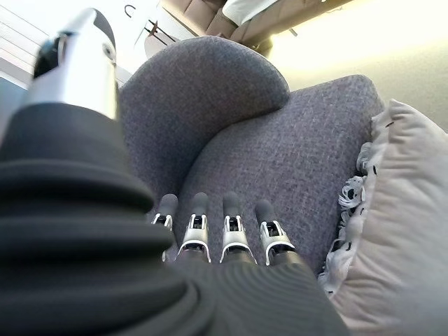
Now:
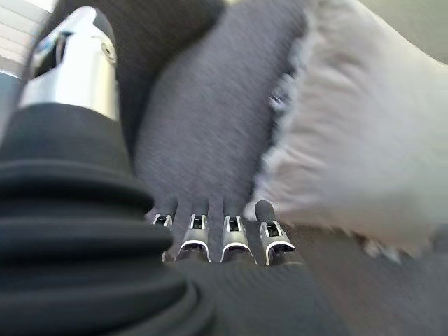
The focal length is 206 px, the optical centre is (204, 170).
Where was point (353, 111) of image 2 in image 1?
[430, 227]
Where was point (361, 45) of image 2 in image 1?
[437, 163]
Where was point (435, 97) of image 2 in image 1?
out of view
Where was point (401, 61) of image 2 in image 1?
out of view
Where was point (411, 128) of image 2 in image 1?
out of view
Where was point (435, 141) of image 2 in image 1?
out of view
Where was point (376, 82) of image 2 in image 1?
out of view
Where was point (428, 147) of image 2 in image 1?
out of view
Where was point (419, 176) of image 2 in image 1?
out of view
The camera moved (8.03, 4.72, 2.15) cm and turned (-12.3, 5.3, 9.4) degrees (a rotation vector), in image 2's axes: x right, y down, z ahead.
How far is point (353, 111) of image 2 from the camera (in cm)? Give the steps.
In image 1: (430, 227)
Lens distortion: too large to triangulate
Depth by eye ≈ 28.0 cm
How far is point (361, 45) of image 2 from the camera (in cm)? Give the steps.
In image 1: (437, 163)
Lens distortion: too large to triangulate
Depth by eye ≈ 27.9 cm
